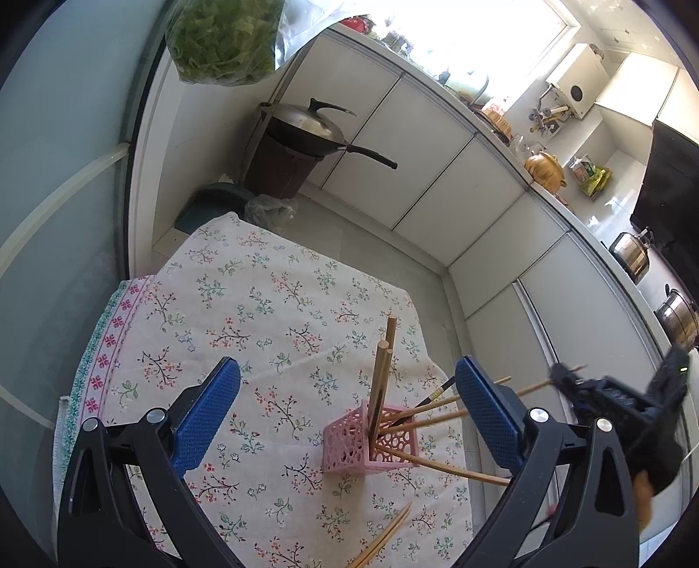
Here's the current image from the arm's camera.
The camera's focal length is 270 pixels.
Is the separation between point (259, 149) and the camera under 400 mm? -> no
Determine whether point (379, 409) is positioned at a distance of less than 400 mm from the camera. -> yes
Which object lies further away from the lens, point (216, 136) or point (359, 198)? -> point (359, 198)
From point (259, 149), how far is point (229, 157)? -> ~151 mm
Please identify which of point (229, 157) and point (487, 290) is nearest the camera. -> point (229, 157)
